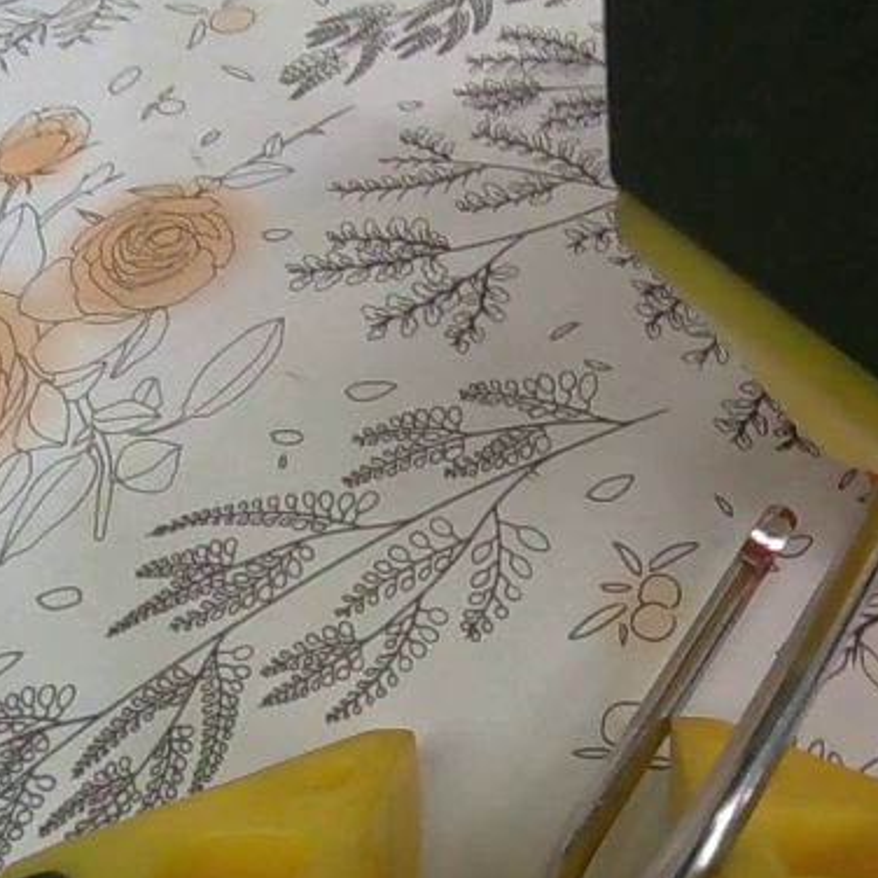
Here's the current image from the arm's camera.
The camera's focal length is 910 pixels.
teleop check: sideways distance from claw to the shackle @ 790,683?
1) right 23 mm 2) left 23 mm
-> 1
